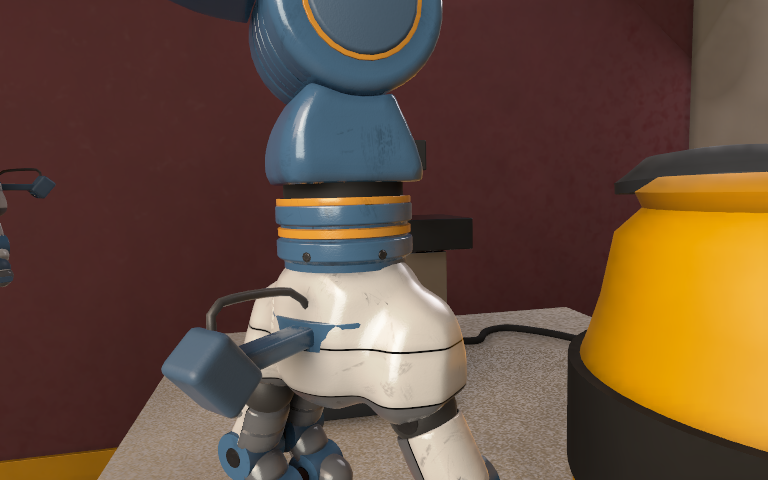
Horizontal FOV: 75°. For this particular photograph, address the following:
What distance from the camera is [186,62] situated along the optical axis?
6.058ft

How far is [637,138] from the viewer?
2252 mm

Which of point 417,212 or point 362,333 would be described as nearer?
point 362,333

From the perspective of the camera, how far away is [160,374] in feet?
6.319

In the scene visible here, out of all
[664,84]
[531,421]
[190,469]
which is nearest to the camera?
[190,469]

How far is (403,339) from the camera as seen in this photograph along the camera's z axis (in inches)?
7.45

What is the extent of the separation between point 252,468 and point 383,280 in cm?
11.5

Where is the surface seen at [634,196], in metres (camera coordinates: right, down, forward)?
(1.141, -0.198, 2.275)

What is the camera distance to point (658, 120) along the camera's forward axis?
2.265 m

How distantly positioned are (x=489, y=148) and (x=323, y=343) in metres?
2.022

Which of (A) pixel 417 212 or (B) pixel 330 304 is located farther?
(A) pixel 417 212

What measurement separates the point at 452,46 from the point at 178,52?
1061mm

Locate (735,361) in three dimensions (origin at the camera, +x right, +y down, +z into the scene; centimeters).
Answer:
(15.5, 5.4, 22.0)

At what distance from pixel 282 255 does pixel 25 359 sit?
210.1 cm

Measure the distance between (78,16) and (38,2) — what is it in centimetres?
13.0

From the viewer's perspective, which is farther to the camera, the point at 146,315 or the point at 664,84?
the point at 664,84

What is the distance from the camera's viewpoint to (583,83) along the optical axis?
217.5 cm

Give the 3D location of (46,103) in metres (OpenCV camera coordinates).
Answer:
(-1.193, -0.483, 1.766)

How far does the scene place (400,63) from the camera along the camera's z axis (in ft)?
0.620

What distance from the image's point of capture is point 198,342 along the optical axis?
15.4 cm

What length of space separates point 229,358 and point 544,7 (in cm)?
231.9

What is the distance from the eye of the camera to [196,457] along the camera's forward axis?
616 millimetres

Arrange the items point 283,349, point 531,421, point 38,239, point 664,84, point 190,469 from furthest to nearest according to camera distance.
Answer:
point 664,84, point 38,239, point 531,421, point 190,469, point 283,349
